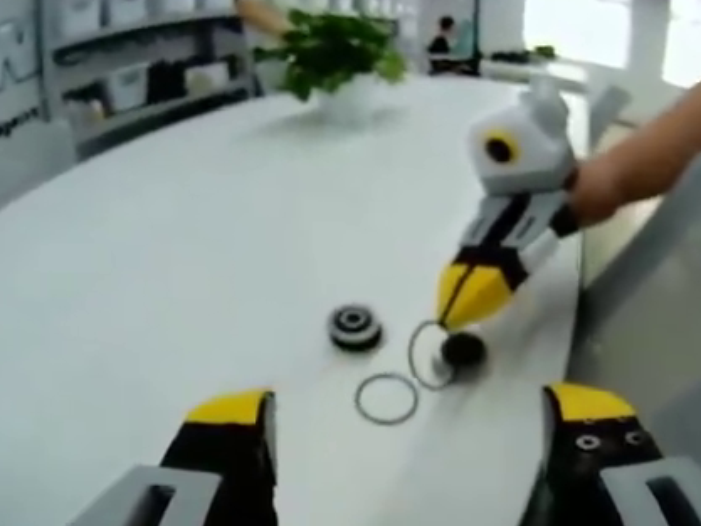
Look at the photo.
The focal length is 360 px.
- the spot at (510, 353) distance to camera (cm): 26.0
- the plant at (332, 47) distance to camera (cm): 70.5
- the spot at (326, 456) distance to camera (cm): 20.9
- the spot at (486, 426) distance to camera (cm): 21.3
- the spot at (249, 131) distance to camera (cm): 85.0
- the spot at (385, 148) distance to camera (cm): 66.5
